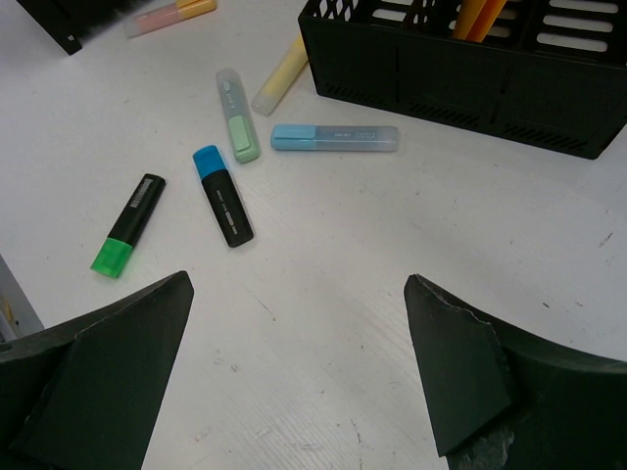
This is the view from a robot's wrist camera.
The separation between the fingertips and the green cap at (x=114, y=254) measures 0.260 m.
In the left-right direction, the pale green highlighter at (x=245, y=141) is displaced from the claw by 0.059 m to the left.
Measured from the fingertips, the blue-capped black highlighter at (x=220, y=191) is 0.219 m away.
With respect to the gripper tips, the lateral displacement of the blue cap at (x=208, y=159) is 0.095 m to the left.
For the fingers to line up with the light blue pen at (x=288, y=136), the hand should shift 0.018 m to the left.
